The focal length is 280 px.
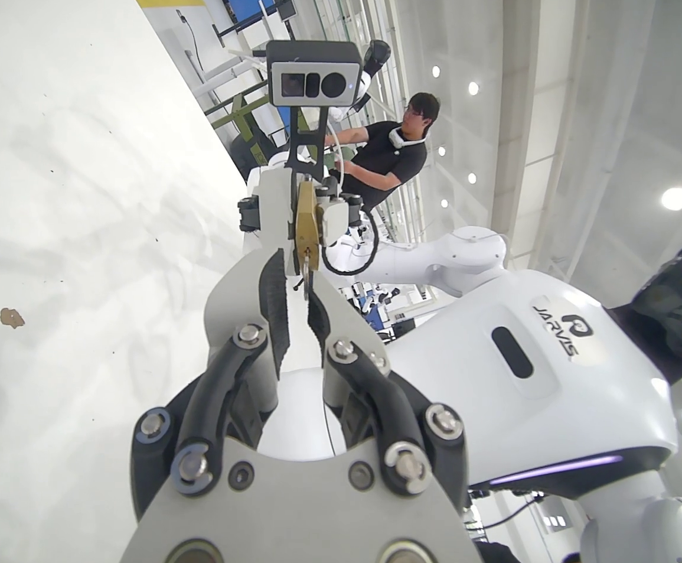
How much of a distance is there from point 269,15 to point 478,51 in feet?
9.299

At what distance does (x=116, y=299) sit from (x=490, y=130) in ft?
16.437

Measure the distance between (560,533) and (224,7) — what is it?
9.358 metres

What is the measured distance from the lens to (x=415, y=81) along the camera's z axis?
492.9 cm

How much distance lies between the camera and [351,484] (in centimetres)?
5.8

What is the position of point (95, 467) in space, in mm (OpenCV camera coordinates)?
(-161, 124, 162)

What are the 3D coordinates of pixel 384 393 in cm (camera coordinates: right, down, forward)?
(1.2, 3.0, 7.8)

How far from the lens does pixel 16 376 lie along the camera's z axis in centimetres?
13.4

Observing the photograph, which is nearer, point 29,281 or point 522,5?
point 29,281

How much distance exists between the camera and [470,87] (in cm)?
404.4

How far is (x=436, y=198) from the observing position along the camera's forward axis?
219.40 inches

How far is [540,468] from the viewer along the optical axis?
327 millimetres

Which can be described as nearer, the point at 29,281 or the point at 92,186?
the point at 29,281

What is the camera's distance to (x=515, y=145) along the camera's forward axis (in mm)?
3811

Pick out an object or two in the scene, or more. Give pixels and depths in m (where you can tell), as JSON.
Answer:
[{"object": "padlock", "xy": [307, 224], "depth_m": 0.134}, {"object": "thin metal key", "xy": [307, 272]}]

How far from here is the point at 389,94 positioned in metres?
5.034

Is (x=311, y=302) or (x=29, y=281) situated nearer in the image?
(x=311, y=302)

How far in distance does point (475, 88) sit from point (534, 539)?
6.368 m
